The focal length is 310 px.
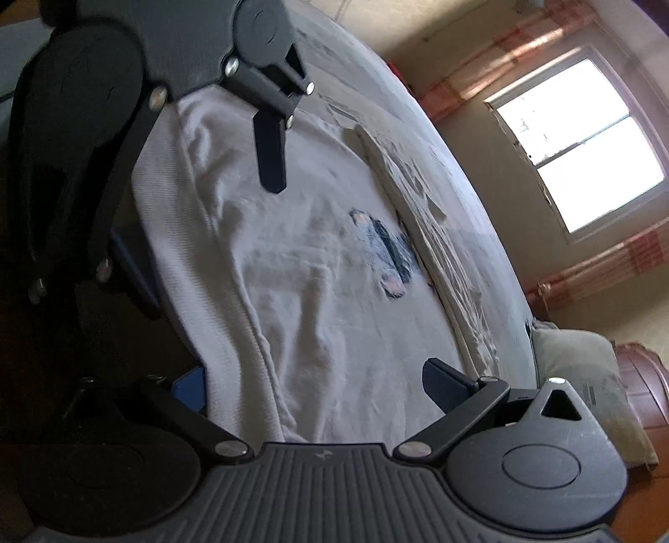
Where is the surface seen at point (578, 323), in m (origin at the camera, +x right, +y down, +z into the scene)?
(1.997, 0.285, 1.814)

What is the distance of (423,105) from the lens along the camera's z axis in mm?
2249

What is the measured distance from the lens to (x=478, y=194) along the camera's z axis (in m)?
2.257

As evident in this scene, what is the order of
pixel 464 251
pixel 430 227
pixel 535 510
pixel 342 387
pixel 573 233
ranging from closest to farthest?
1. pixel 535 510
2. pixel 342 387
3. pixel 430 227
4. pixel 464 251
5. pixel 573 233

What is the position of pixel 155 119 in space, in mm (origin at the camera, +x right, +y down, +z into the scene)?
(-58, -58, 85)

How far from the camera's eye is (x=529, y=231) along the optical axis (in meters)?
2.061

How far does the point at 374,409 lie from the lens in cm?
22.0

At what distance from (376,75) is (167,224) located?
1.024m

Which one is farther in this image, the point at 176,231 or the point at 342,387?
the point at 342,387

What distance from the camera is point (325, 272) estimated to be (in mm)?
238

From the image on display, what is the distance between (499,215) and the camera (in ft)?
7.161

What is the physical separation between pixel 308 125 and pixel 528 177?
247.8 centimetres

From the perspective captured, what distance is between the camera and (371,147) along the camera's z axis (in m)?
0.422

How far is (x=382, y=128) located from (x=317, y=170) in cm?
35.4

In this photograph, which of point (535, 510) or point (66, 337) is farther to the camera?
point (66, 337)

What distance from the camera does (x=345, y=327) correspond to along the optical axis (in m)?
0.234

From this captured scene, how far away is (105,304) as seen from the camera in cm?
12.9

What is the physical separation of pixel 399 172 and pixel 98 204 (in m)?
0.482

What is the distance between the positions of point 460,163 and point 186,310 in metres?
2.686

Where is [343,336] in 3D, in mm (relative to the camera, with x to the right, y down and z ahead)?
(15, 37, 226)

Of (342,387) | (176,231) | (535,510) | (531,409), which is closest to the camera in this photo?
(535,510)

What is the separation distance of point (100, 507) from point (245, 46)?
0.520 ft

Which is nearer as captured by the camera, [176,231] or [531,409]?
[531,409]
